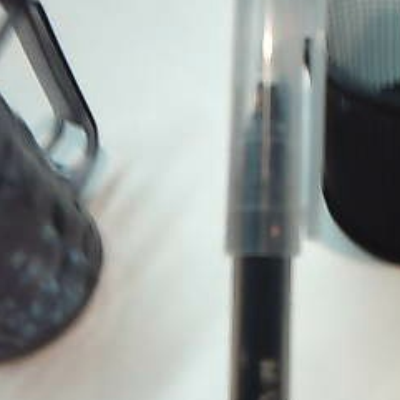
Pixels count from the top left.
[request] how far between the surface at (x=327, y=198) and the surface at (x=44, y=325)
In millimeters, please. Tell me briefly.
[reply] The 3D distance between the surface at (x=327, y=198) and the surface at (x=44, y=325) comes to 110 millimeters.
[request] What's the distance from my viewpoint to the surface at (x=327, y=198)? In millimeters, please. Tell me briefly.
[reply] The surface at (x=327, y=198) sits 278 millimeters from the camera.
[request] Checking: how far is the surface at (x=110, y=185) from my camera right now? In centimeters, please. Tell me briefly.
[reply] Looking through the camera, the surface at (x=110, y=185) is about 31.2 centimeters away.
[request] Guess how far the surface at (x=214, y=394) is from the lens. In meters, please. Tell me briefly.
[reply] The distance from the camera to the surface at (x=214, y=394) is 0.261 meters.
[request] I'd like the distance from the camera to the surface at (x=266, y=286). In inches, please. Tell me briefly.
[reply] The surface at (x=266, y=286) lies at roughly 3.6 inches from the camera.
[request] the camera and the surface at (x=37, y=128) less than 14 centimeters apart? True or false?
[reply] False
